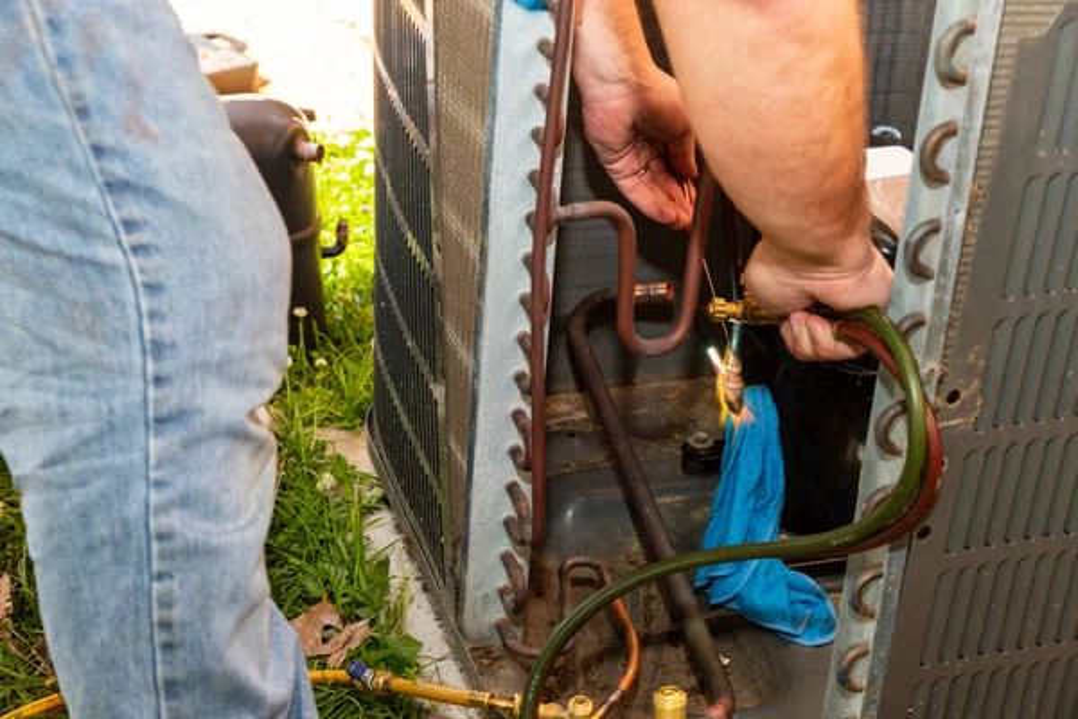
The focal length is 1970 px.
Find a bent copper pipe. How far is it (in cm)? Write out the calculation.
Location: (629, 266)
Edges: (620, 205), (663, 353)
Apparent size = √((663 − 620)² + (353 − 205)²) = 154 px
Actual size ≈ 15.3 cm
Depth = focal length × actual size / apparent size = 1970 × 15.3 / 154 = 195.7 cm
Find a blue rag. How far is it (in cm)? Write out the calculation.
Location: (760, 523)
Edges: (746, 387), (780, 635)
Apparent size = √((780 − 746)² + (635 − 387)²) = 250 px
Actual size ≈ 28.4 cm
Depth = focal length × actual size / apparent size = 1970 × 28.4 / 250 = 223.8 cm
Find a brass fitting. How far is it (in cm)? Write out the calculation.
Location: (739, 311)
Edges: (706, 308), (780, 320)
Apparent size = √((780 − 706)² + (320 − 308)²) = 75 px
Actual size ≈ 7.2 cm
Depth = focal length × actual size / apparent size = 1970 × 7.2 / 75 = 189.1 cm
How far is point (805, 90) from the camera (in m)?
1.60
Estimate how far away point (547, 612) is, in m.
2.35
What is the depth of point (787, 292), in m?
1.76
